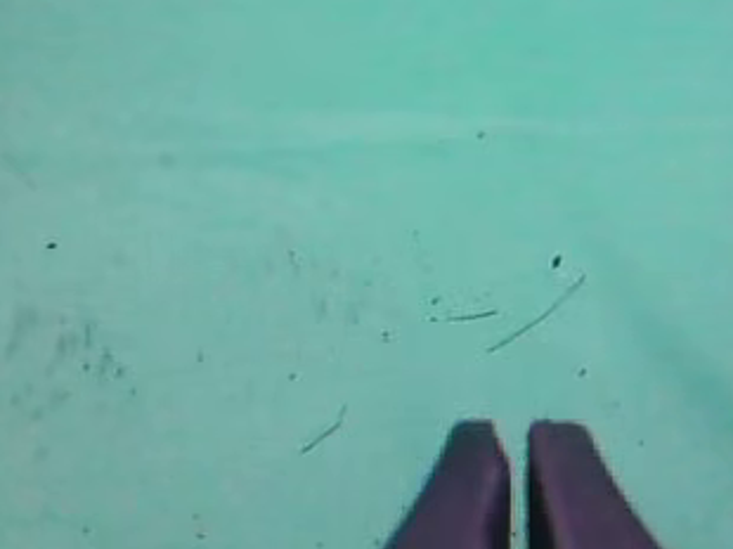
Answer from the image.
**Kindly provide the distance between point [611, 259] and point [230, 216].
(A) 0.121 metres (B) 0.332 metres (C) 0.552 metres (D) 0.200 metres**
(A) 0.121 metres

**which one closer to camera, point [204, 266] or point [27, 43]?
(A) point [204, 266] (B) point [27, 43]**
(A) point [204, 266]

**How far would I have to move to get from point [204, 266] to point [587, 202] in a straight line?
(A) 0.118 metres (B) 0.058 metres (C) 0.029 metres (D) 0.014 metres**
(A) 0.118 metres

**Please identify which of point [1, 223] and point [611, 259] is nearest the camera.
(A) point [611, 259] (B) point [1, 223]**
(A) point [611, 259]

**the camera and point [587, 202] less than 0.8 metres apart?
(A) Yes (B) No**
(A) Yes

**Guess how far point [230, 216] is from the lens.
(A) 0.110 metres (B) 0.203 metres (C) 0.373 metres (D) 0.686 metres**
(C) 0.373 metres

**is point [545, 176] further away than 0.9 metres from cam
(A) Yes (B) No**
(B) No

